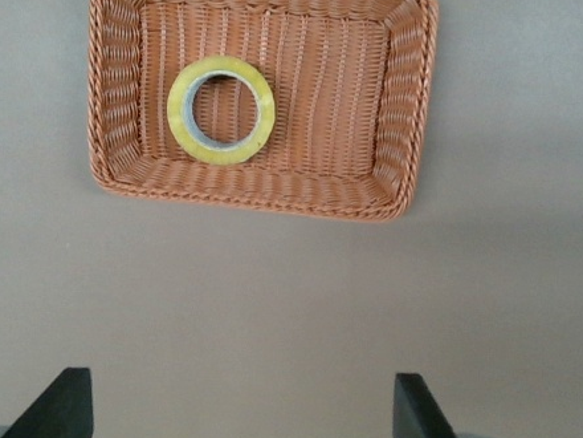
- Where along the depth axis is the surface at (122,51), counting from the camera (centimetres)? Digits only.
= 54.3
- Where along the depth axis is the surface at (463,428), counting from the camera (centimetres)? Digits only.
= 67.7
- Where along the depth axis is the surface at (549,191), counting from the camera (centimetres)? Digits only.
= 60.3
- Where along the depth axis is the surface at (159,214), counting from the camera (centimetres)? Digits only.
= 61.2
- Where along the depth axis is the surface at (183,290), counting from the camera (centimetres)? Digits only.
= 63.5
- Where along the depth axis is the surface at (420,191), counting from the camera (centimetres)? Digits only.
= 60.3
